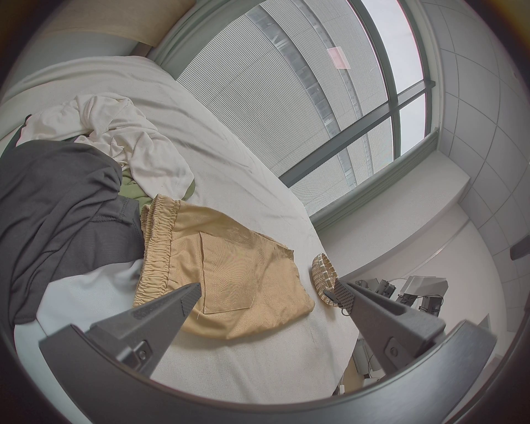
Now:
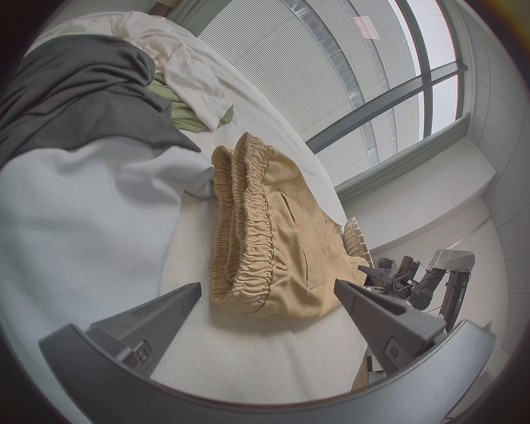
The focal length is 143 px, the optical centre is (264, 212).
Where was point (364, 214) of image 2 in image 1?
[344, 237]
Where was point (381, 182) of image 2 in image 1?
[360, 203]
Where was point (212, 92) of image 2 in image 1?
[174, 174]
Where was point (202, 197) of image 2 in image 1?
hidden
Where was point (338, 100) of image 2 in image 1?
[313, 131]
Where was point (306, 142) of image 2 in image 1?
[285, 172]
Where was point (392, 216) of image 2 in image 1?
[374, 235]
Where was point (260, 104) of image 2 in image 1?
[232, 151]
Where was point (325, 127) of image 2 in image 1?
[302, 157]
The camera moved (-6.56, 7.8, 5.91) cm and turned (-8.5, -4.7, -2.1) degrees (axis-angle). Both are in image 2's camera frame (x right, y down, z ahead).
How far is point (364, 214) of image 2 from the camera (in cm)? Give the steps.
Same point in image 1: (344, 237)
Lens distortion: too large to triangulate
Depth ~ 174.1 cm
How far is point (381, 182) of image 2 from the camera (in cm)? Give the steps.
Same point in image 1: (360, 203)
Lens distortion: too large to triangulate
Depth ~ 157.7 cm
